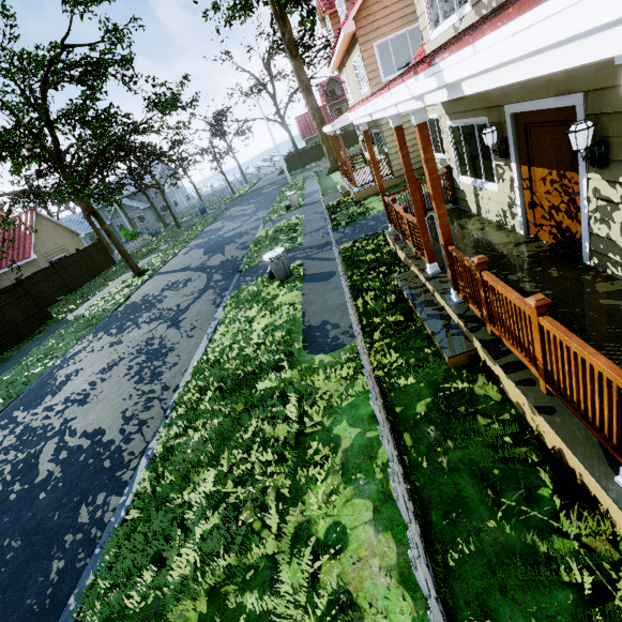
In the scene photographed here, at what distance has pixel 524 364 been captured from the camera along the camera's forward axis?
12.3ft

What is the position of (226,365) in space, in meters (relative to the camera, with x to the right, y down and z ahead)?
(-1.76, 1.13, 7.23)

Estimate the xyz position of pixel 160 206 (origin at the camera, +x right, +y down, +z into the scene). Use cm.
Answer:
(-2651, -1855, 6036)

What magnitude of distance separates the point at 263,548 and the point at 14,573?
12.6 feet

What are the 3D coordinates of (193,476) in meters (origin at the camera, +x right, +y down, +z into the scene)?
(-1.65, 2.32, 4.90)

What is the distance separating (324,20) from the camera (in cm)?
1858

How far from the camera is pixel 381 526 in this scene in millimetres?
3294

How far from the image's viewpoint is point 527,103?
15.8ft

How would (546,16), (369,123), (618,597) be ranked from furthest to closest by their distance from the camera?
(369,123) → (618,597) → (546,16)

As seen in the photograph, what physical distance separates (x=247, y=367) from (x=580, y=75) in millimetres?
6514

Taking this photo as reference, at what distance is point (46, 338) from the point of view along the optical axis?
15.9 meters

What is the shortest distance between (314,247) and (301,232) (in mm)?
3068

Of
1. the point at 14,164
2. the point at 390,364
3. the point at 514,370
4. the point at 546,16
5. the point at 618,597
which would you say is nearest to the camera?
the point at 546,16

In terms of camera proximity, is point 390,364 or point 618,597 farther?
point 390,364

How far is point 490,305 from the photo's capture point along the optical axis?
4.04 m

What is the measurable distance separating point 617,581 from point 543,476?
0.79 m

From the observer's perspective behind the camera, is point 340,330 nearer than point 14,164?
Yes

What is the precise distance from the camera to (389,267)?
27.4 feet

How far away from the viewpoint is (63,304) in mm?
21338

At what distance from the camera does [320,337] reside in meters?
6.97

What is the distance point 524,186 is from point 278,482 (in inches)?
240

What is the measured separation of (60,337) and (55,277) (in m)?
11.9

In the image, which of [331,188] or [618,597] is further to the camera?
[331,188]
